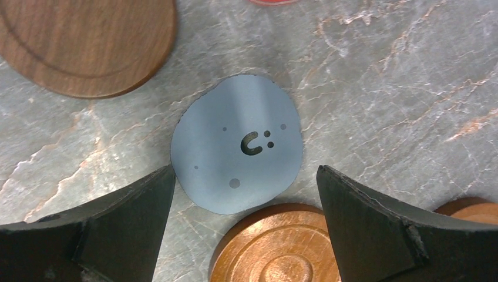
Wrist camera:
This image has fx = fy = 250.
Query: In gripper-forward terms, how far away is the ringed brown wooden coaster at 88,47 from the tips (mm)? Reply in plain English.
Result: Estimated 36 mm.
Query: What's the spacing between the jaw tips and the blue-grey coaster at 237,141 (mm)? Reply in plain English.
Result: 18 mm.
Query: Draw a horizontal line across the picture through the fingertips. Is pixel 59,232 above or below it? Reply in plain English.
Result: Pixel 59,232 appears below the fingertips in the picture.
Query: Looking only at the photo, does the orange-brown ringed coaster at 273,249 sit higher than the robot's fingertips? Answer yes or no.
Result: No.
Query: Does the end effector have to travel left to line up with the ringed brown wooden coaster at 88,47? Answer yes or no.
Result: Yes.
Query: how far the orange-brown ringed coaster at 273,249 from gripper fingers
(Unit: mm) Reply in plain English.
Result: roughly 64 mm
